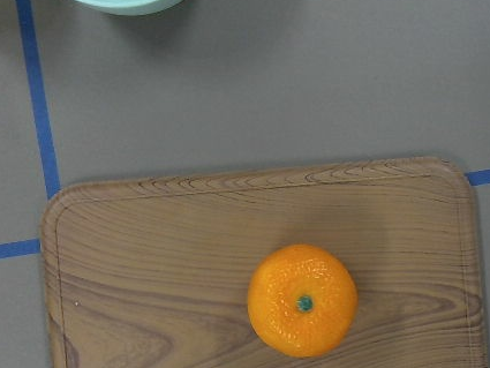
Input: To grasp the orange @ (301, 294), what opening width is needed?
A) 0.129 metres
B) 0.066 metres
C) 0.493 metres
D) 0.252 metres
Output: B)
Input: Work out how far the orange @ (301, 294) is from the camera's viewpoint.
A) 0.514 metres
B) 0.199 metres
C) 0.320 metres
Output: C)
